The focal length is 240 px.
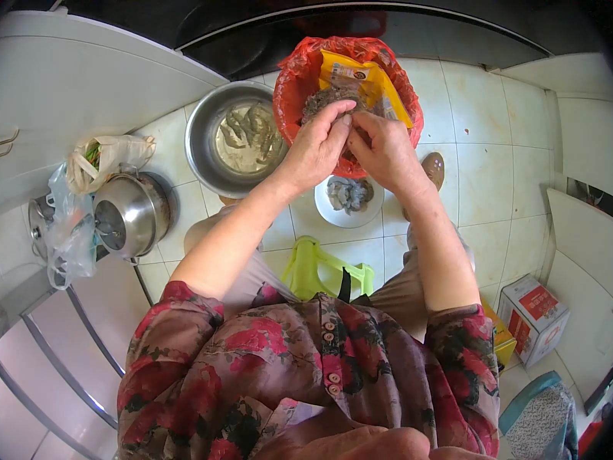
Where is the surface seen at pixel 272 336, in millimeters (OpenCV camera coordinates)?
(-40, 127, 260)

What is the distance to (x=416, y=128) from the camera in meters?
0.396

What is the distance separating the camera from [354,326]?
0.300 meters

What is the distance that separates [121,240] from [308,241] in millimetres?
643

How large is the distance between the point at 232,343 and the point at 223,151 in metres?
0.636

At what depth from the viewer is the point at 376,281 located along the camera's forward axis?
81.3cm

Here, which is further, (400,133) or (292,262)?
(292,262)

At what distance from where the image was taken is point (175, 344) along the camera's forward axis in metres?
0.205

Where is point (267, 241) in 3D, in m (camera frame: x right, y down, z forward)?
(-0.144, 0.042, 0.874)

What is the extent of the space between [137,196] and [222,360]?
23.80 inches

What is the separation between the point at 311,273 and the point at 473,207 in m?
0.646

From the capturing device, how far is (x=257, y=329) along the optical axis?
259 mm

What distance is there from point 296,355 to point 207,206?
0.678 metres

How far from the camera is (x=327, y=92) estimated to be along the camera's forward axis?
0.528m

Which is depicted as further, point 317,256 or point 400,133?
point 317,256

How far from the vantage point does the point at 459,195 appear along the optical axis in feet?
2.293

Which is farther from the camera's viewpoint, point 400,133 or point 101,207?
point 101,207

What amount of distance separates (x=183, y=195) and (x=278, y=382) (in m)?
0.755

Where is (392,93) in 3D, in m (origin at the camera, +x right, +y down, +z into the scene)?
(0.159, -0.246, 0.355)

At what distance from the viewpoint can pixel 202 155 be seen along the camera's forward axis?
669mm

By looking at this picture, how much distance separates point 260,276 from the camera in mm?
420
